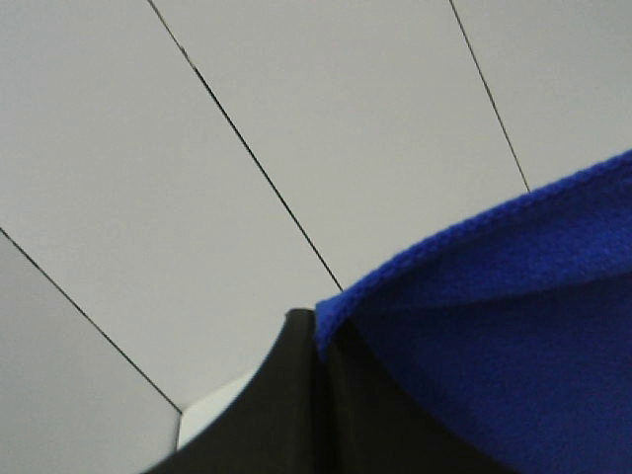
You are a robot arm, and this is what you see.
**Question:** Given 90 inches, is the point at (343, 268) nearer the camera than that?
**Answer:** Yes.

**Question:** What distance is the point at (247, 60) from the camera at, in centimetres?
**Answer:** 72.2 centimetres.

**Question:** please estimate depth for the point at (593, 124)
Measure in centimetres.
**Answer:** 87.9 centimetres.

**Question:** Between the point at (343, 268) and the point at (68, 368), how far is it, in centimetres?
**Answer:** 47.1 centimetres.

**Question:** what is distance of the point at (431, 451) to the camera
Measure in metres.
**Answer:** 0.063 metres.

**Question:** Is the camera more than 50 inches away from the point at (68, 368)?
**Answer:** No.

